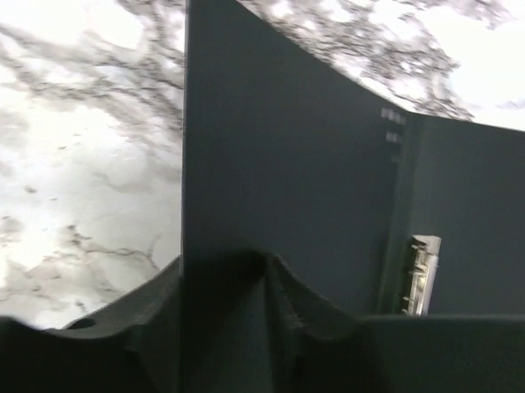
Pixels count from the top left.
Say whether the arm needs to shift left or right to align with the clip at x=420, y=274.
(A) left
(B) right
(B) right
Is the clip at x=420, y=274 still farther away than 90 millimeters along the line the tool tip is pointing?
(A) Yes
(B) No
(B) No
